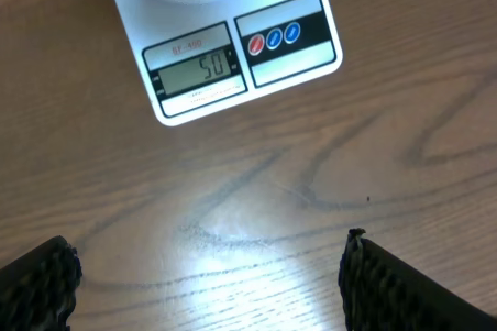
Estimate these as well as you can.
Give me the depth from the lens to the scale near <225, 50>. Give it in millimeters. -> 269 mm from the camera.
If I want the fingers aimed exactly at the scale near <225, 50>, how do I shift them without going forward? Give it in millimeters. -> 12 mm to the right and 10 mm up, roughly.
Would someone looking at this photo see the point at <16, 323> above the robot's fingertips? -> No.
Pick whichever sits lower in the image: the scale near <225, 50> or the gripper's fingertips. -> The gripper's fingertips are lower in the image.
